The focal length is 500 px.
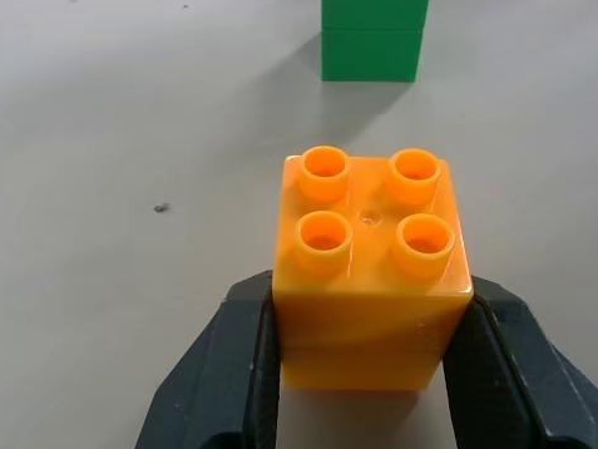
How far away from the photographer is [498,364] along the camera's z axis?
65 millimetres

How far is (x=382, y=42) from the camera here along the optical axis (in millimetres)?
172

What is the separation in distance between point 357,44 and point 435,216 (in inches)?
4.41

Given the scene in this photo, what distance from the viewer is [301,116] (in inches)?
6.88

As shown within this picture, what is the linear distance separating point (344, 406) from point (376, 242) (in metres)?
0.04

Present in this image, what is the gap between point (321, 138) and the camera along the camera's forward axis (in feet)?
0.55

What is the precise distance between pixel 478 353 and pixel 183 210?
0.10 metres

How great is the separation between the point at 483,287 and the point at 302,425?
4.4 cm

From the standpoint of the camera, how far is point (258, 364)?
0.223 feet

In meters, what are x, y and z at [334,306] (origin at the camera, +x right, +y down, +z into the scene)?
(0.006, 0.013, 0.080)

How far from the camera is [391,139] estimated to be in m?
0.16

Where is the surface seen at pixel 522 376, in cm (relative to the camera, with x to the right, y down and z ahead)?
(2.9, 2.0, 6.1)

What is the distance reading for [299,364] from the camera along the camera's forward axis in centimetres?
9.7

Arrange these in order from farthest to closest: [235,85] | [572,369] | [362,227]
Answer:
[235,85], [362,227], [572,369]

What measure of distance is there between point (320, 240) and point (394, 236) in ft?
0.04

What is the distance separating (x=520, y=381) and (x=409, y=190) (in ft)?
0.12

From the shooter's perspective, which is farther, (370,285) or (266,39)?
(266,39)

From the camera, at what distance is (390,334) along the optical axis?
0.09 meters

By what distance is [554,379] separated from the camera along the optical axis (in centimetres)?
6.1

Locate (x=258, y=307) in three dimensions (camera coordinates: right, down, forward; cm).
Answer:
(-0.6, 1.3, 7.8)

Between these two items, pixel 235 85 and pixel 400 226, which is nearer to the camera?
pixel 400 226

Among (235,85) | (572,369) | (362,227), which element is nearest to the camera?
(572,369)

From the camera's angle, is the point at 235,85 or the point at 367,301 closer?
the point at 367,301
